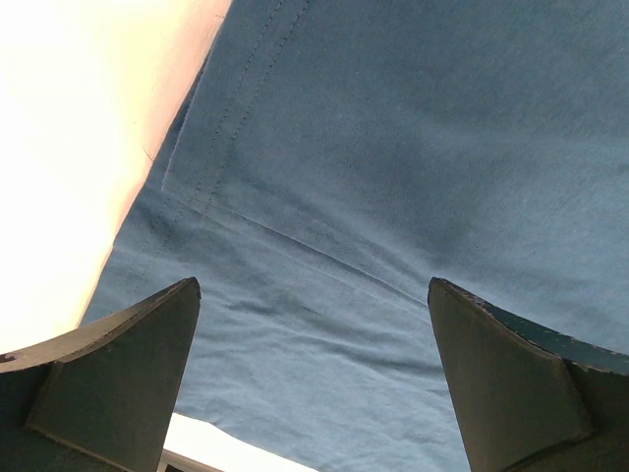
Q: Compute the depth of the cloth seen at column 393, row 177 in camera coordinates. In mm, please. A rough figure will do.
A: 149 mm.
Q: Compute the depth of the surface at column 99, row 451 in camera coordinates. In mm, please. A rough figure will do.
A: 82 mm.
Q: Compute the depth of the surface at column 291, row 48 in camera coordinates. In mm, please. A rough figure will do.
A: 128 mm.
Q: Compute the depth of the surface at column 144, row 104 in camera coordinates. In mm, please. A rough figure will do.
A: 142 mm.
Q: Compute the depth of the surface at column 166, row 24 in camera coordinates. In mm, please. A rough figure will do.
A: 127 mm.
Q: Compute the depth of the surface at column 414, row 435 in camera coordinates. In mm, please. A rough figure will do.
A: 243 mm.
